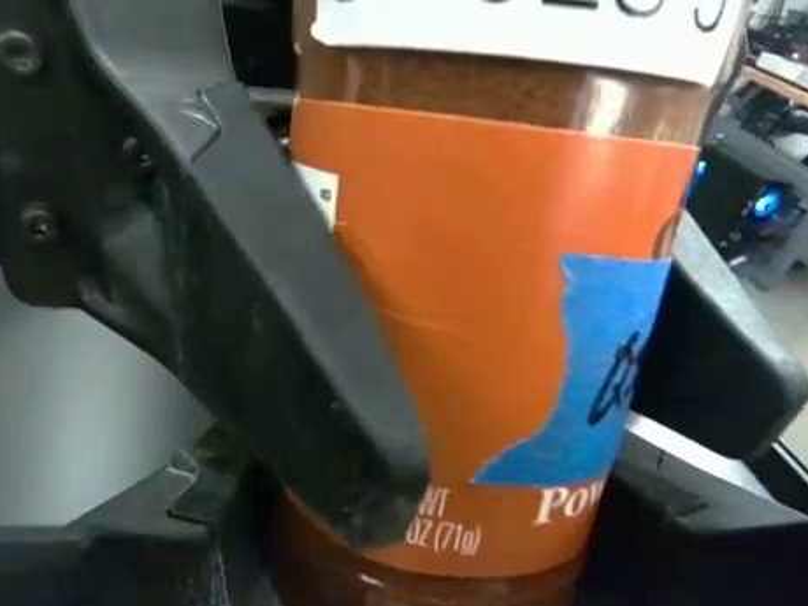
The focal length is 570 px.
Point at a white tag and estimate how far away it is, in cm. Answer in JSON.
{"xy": [664, 37], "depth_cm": 5.1}
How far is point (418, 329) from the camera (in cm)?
6.0
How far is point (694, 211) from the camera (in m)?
2.994
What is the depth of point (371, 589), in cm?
6.8
